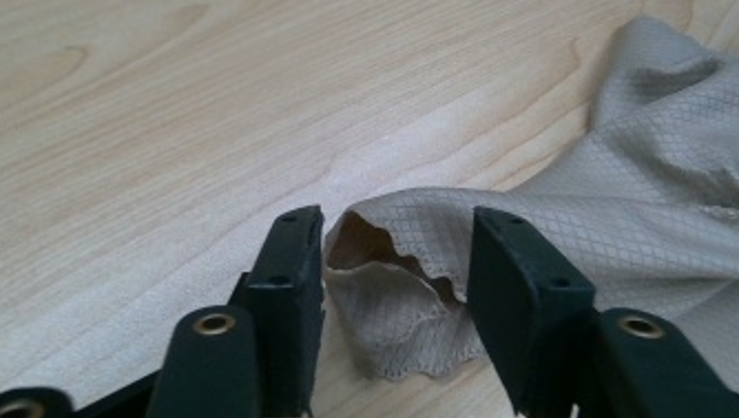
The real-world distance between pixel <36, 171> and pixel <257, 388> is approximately 13.7 centimeters.
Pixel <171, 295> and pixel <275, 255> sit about 7.3 centimeters from each other.
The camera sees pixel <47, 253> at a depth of 14.0 centimeters.
